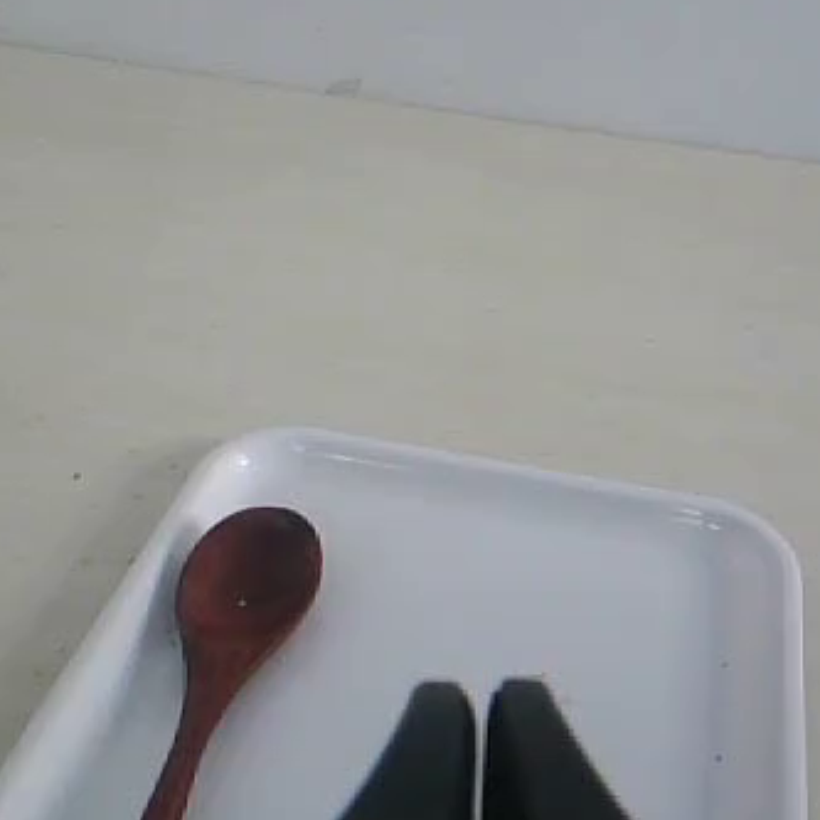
The spoon seen at column 195, row 727 — how far ahead of the fingertips along the approach axis, in mm? No need to be exact.
Answer:
Roughly 176 mm.
Align with the spoon seen at column 195, row 727: left or right?
Answer:
Left.
Do you need to move left to be aligned with the tray seen at column 629, row 616? (Y/N)
Answer:
N.
How far in front of the tool tip does the tray seen at column 629, row 616 sit along the approach axis, ignoring sideways offset, in mm? No need to be exact.
Answer:
Roughly 232 mm.
